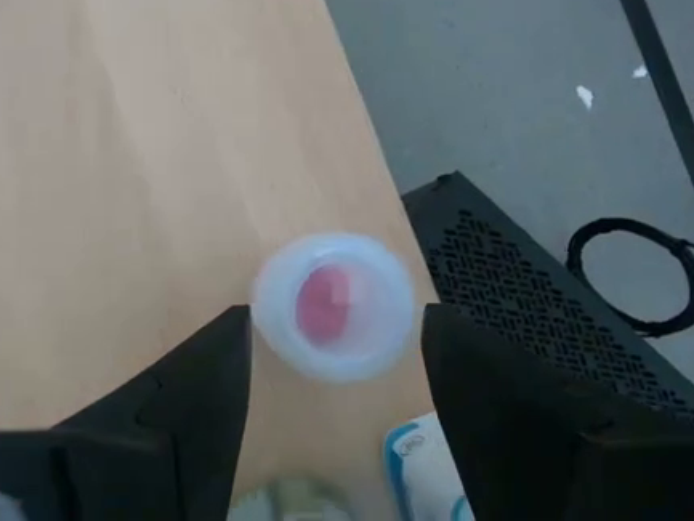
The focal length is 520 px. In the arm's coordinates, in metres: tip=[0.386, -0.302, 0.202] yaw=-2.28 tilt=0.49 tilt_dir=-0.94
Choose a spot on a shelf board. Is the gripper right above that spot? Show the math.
Shelf board: pixel (13, 154)
Going straight down, the gripper lands at: (294, 316)
Gap right in the picture ≈ -0.088 m
Gap up in the picture ≈ 0.049 m
Picture right, in the arm's axes = (cos(yaw), sin(yaw)) = (cos(-2.28), sin(-2.28)) = (-0.651, -0.759)
Picture up, in the arm's axes = (-sin(yaw), cos(yaw)) = (0.759, -0.651)
Move = gap right × picture right + gap up × picture up = -0.088 × (-0.651, -0.759) + 0.049 × (0.759, -0.651) = (0.094, 0.035) m
New position = tip + move = (0.386, -0.302) + (0.094, 0.035) = (0.480, -0.267) m
Distance to move = √(0.094² + 0.035²) = 0.100 m
Lined up (within 0.02 m)? 0.100 ≥ 0.02, so no
